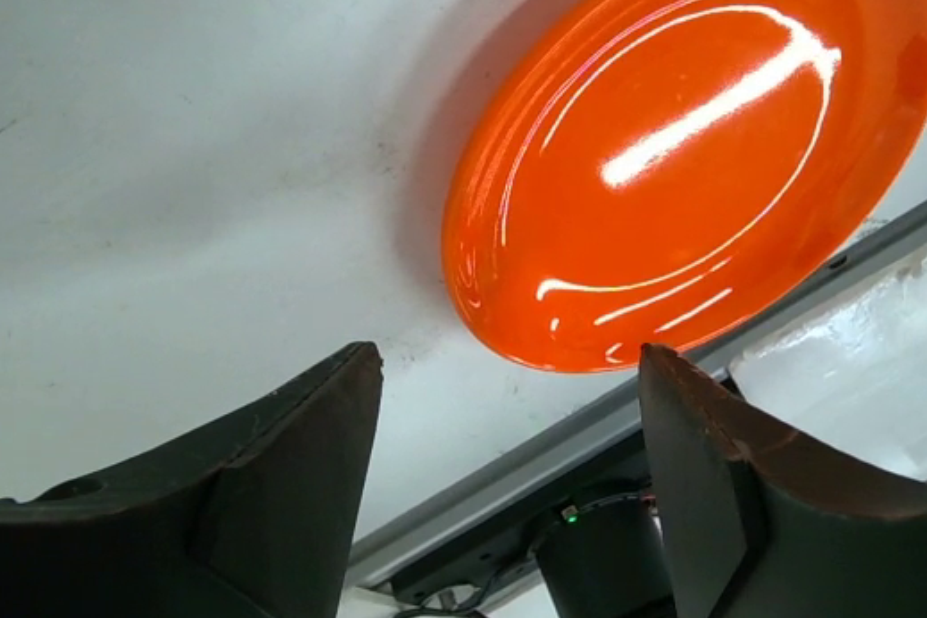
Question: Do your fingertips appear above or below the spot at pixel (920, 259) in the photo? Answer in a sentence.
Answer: The fingertips appear below the spot at pixel (920, 259) in the photo.

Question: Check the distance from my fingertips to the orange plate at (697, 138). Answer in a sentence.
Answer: Measured at the fingertips, my distance to the orange plate is 9.0 centimetres.

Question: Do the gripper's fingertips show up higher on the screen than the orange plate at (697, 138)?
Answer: No.

